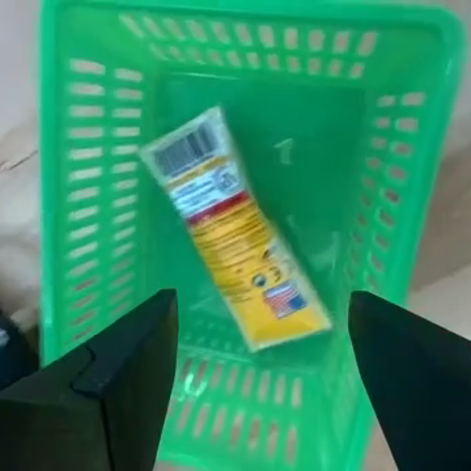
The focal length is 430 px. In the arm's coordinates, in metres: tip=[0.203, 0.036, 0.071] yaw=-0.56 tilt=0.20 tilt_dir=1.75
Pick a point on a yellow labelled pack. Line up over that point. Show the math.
Yellow labelled pack: at (233, 229)
Going straight down, the gripper lands at: (268, 262)
Offset right in the image ≈ -0.012 m
Offset up in the image ≈ 0.012 m
Image right, in the arm's axes = (cos(yaw), sin(yaw)) = (cos(-0.56), sin(-0.56)) = (0.847, -0.531)
Image up, in the arm's axes = (-sin(yaw), cos(yaw)) = (0.531, 0.847)
Move = offset right * image right + offset up * image up = -0.012 * (0.847, -0.531) + 0.012 * (0.531, 0.847) = (-0.004, 0.017) m
New position = tip + move = (0.203, 0.036) + (-0.004, 0.017) = (0.199, 0.053) m
Length of the move = sqrt((-0.004)^2 + 0.017^2) = 0.017 m
Lined up already (within 0.02 m)? 0.017 < 0.02, so yes
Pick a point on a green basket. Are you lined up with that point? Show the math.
Green basket: at (246, 79)
Going straight down, the gripper lands at: (268, 262)
Offset right in the image ≈ -0.010 m
Offset up in the image ≈ 0.068 m
Image right, in the arm's axes = (cos(yaw), sin(yaw)) = (cos(-0.56), sin(-0.56)) = (0.847, -0.531)
Image up, in the arm's axes = (-sin(yaw), cos(yaw)) = (0.531, 0.847)
Move = offset right * image right + offset up * image up = -0.010 * (0.847, -0.531) + 0.068 * (0.531, 0.847) = (0.028, 0.063) m
New position = tip + move = (0.203, 0.036) + (0.028, 0.063) = (0.231, 0.099) m
Length of the move = sqrt(0.028^2 + 0.063^2) = 0.069 m
Lined up (within 0.02 m)? 0.069 >= 0.02, so no
